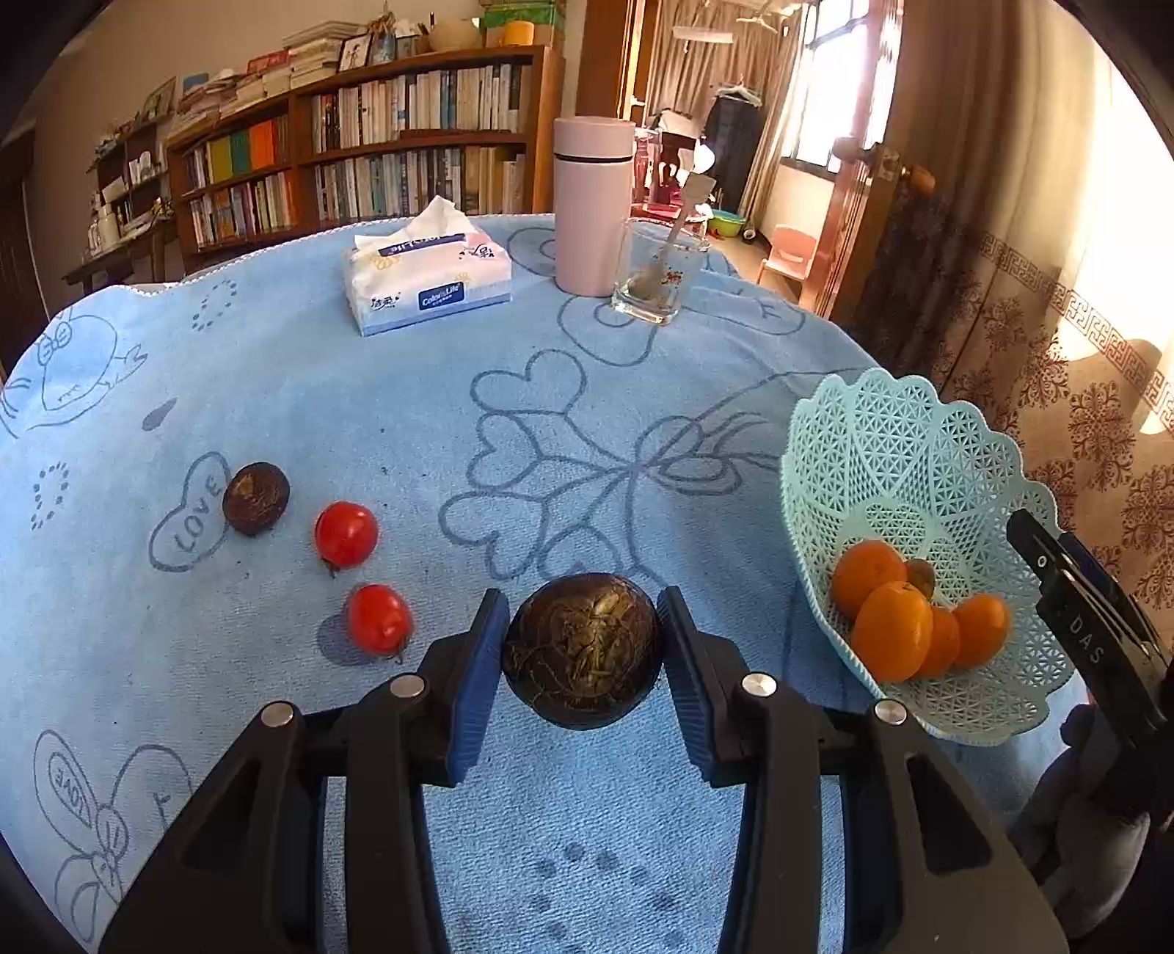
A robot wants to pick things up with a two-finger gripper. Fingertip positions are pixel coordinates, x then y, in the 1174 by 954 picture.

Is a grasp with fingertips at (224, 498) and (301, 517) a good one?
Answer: Yes

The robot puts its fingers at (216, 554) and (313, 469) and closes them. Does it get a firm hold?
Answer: Yes

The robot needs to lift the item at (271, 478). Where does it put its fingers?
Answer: [[216, 498], [313, 514]]

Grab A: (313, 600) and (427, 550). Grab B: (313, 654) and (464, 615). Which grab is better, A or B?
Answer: B

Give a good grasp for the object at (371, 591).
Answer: [[338, 662], [431, 597]]

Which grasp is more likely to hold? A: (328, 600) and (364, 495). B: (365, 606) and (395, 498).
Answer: A

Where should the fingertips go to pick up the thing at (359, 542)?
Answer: [[303, 572], [400, 517]]

